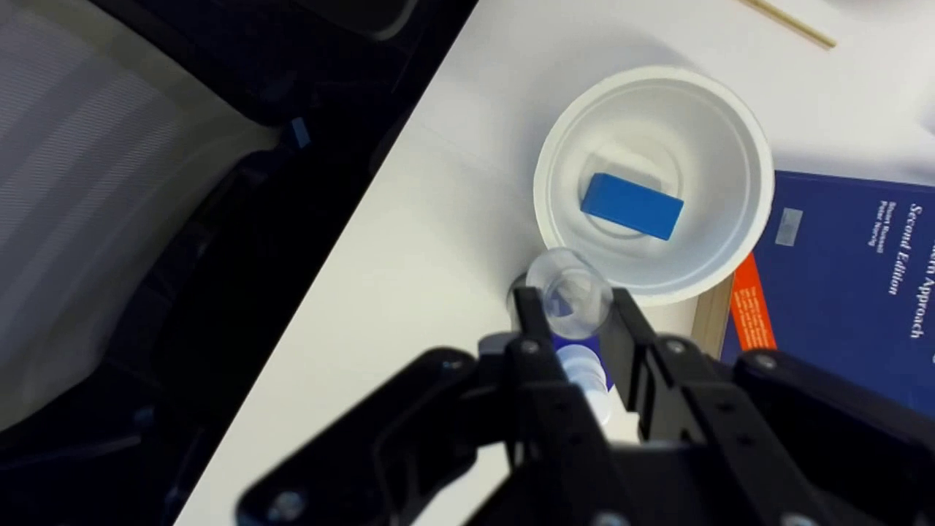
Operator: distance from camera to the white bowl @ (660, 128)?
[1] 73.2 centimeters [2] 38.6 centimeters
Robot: [2]
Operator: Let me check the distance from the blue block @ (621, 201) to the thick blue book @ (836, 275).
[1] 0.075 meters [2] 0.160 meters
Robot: [2]
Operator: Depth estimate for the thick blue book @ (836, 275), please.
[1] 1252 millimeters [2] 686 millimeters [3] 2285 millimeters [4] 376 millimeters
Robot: [4]
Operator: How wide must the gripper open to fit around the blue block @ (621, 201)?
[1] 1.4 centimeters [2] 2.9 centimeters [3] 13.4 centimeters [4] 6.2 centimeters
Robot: [2]
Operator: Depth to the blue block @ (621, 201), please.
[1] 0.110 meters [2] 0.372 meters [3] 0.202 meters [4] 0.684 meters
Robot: [2]
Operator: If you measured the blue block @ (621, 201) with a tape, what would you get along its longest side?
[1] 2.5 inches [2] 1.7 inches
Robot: [1]
